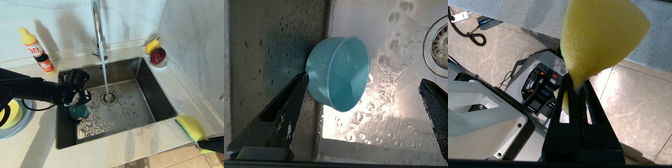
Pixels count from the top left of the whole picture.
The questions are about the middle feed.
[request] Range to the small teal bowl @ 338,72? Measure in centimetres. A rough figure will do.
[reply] 28 cm
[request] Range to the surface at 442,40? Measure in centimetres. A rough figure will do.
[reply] 27 cm
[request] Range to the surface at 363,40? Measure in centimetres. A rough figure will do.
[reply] 28 cm
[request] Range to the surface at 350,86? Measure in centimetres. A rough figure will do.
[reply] 28 cm
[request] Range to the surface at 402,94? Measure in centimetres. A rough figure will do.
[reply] 28 cm
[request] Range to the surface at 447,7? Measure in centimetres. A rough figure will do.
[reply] 25 cm
